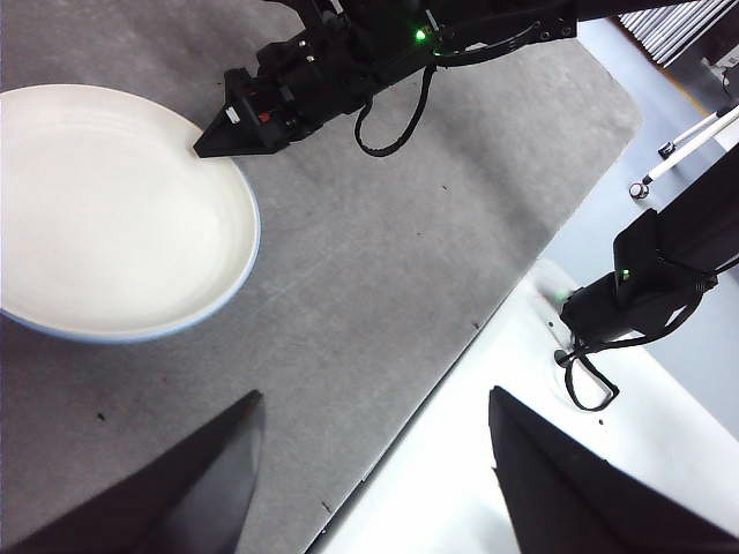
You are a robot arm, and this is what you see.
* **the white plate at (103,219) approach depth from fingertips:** 0.240m
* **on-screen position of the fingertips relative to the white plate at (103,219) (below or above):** below
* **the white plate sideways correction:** 0.185m left
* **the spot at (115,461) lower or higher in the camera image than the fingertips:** lower
